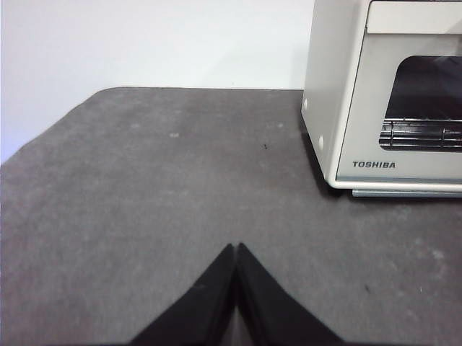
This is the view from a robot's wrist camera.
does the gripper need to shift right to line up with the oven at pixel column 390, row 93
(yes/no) yes
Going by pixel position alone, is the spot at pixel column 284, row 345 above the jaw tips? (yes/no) no
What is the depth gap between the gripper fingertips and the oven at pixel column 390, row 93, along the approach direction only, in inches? 7.4 inches
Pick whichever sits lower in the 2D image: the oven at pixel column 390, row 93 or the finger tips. the finger tips
